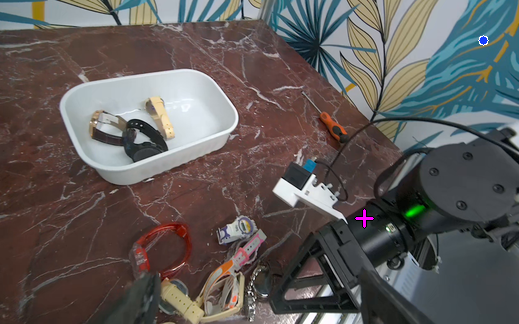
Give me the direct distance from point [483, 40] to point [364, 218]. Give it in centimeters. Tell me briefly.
Straight line: 56.8 cm.
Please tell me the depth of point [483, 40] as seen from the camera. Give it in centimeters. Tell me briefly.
Estimated at 47.7 cm.
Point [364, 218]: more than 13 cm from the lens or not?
yes
